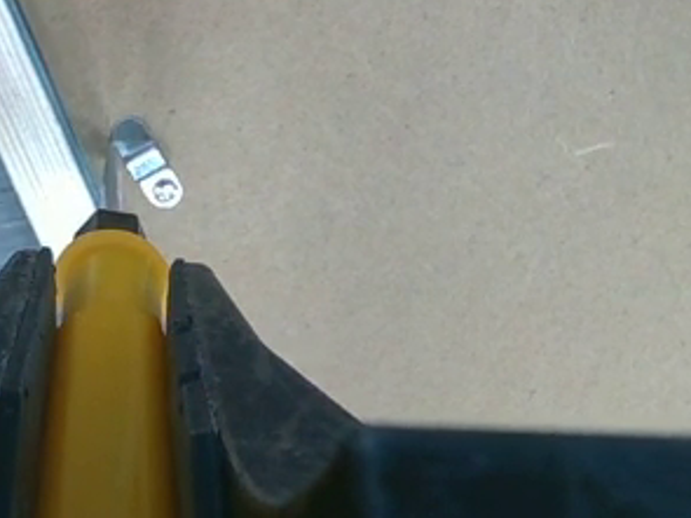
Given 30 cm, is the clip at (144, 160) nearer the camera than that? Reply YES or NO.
YES
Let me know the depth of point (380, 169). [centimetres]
approximately 23.6 cm
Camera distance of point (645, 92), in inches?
approximately 9.6 in
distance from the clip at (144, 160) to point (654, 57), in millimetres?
approximately 116 mm
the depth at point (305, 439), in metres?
approximately 0.082 m
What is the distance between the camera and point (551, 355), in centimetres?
approximately 27.1 cm
